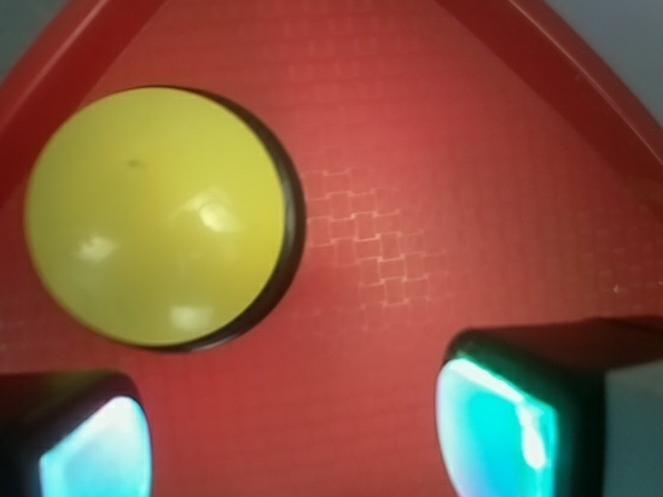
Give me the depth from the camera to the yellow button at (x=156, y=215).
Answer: 9.9 cm or so.
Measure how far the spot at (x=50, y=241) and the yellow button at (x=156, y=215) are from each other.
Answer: 2.9 cm
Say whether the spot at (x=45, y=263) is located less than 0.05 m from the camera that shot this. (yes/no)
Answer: no
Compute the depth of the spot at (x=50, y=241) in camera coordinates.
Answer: 9.6 cm from the camera.
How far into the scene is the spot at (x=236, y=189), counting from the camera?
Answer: Maybe 10.5 cm.
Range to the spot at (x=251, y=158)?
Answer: Roughly 10.6 cm.
